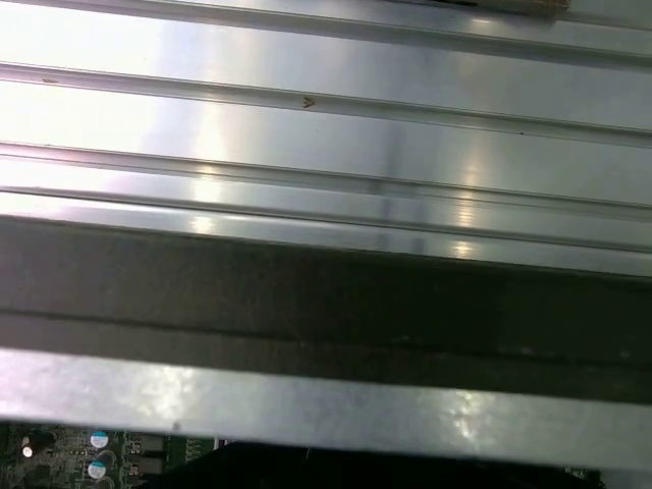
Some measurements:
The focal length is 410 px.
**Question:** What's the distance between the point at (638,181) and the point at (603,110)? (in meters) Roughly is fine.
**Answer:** 0.04 m

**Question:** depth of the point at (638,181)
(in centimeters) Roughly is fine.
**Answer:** 22 cm

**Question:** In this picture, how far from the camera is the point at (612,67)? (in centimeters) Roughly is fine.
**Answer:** 22 cm

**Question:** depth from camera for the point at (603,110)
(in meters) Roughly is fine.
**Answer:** 0.22 m

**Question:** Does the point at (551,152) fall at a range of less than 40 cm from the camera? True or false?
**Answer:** true

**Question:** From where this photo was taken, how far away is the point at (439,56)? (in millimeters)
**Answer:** 213 mm

